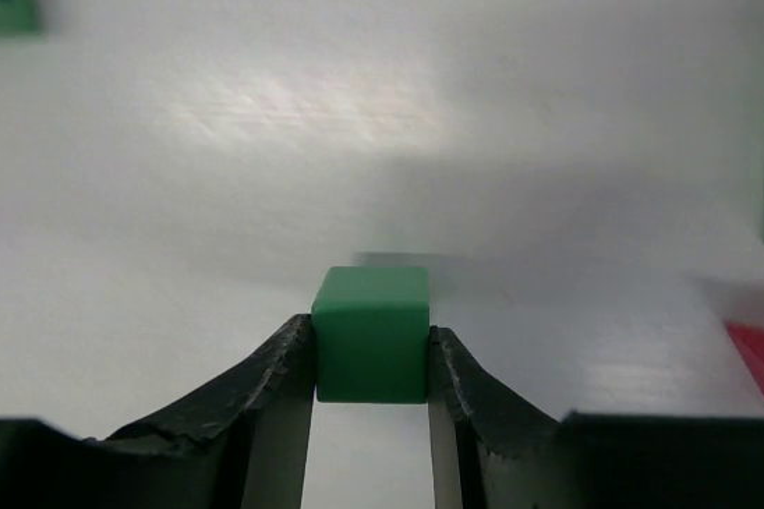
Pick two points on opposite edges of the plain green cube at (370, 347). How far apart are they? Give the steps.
True size ≈ 3.9 cm
Endpoints: (370, 267), (370, 402)
Apparent size = 402 − 267 = 135 px
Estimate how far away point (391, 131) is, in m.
0.16
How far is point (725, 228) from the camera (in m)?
0.16
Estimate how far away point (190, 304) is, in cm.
19.1
